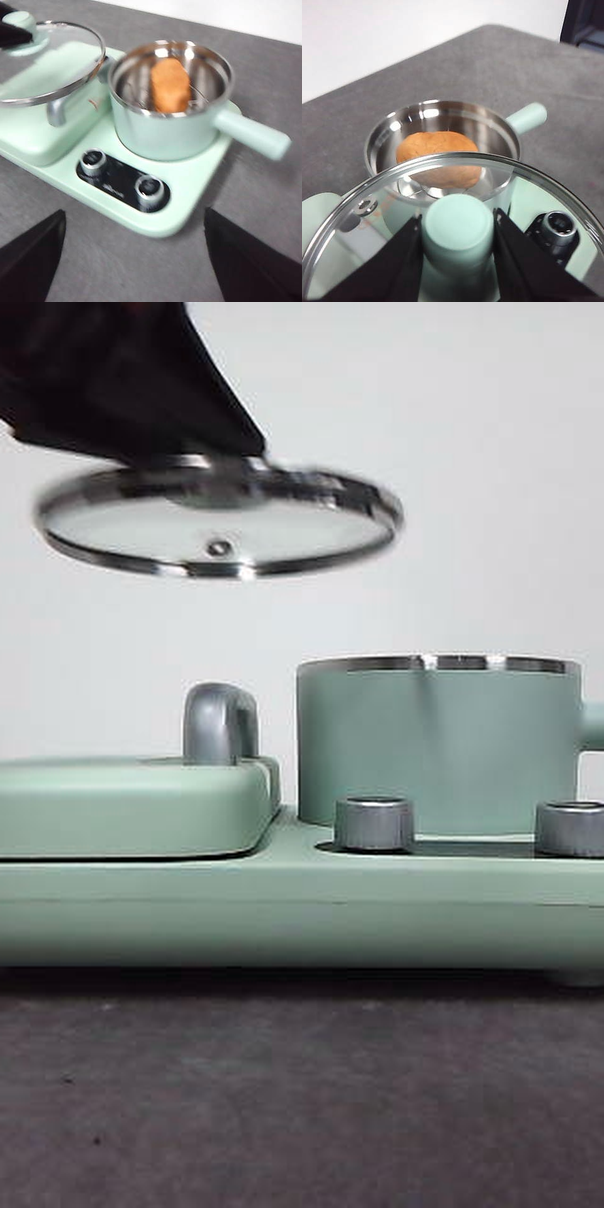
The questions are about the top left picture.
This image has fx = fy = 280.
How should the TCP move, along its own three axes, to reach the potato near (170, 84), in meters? Right by 0.047 m, up by 0.020 m, forward by 0.258 m
